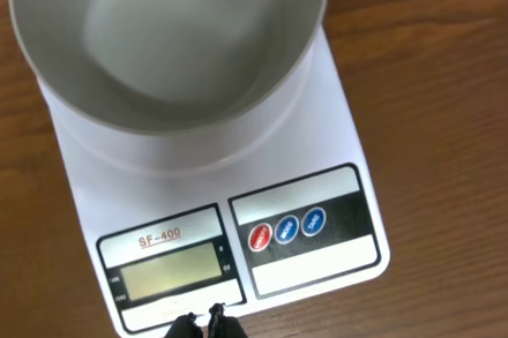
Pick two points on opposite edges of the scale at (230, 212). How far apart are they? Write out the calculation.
Actual size ≈ 15.1 cm
Opposite edges: (78, 216), (358, 140)
Size in the image = √((358 − 78)² + (216 − 140)²) = 290 px
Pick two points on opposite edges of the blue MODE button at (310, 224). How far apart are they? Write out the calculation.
Actual size ≈ 1.5 cm
Opposite edges: (303, 232), (324, 211)
Size in the image = √((324 − 303)² + (232 − 211)²) = 30 px
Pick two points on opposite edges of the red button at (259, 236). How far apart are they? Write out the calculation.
Actual size ≈ 1.6 cm
Opposite edges: (253, 250), (266, 224)
Size in the image = √((266 − 253)² + (250 − 224)²) = 29 px
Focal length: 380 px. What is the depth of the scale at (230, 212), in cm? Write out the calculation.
Depth = focal length × actual size ÷ size in the image = 380 × 15.1 ÷ 290 = 19.8 cm
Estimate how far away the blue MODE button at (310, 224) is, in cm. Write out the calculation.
Depth = focal length × actual size ÷ size in the image = 380 × 1.5 ÷ 30 = 19.0 cm
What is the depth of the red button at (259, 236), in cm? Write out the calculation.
Depth = focal length × actual size ÷ size in the image = 380 × 1.6 ÷ 29 = 21.0 cm
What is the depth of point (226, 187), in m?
0.195
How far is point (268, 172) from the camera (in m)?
0.193
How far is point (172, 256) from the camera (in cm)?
19.8
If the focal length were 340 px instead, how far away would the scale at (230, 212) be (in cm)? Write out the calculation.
Depth = focal length × actual size ÷ size in the image = 340 × 15.1 ÷ 290 = 17.7 cm
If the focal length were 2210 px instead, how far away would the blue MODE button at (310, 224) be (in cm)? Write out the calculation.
Depth = focal length × actual size ÷ size in the image = 2210 × 1.5 ÷ 30 = 110.5 cm
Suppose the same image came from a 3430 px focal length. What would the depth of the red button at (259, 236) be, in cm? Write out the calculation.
Depth = focal length × actual size ÷ size in the image = 3430 × 1.6 ÷ 29 = 189.2 cm
